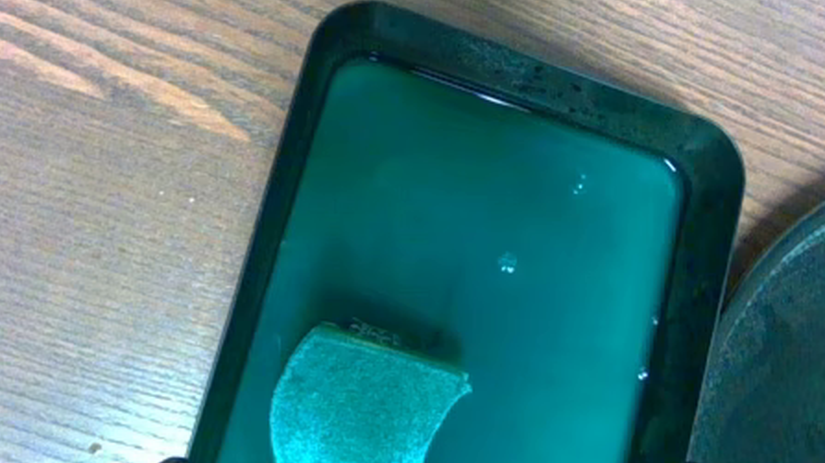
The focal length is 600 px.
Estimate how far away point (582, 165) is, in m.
0.278
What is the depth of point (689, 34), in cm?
29.8
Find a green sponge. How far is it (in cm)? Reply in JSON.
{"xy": [364, 397], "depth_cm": 22.6}
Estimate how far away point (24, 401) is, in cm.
23.4
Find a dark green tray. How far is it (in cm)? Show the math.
Pixel: (357, 273)
Opposite edges: (239, 287), (698, 388)
Size in the image = sqrt((698 - 239)**2 + (388 - 287)**2) = 470 px
Actual size ~ 18.9 cm
Distance = focal length * actual size / size in the image = 600 * 18.9 / 470 = 24.1 cm
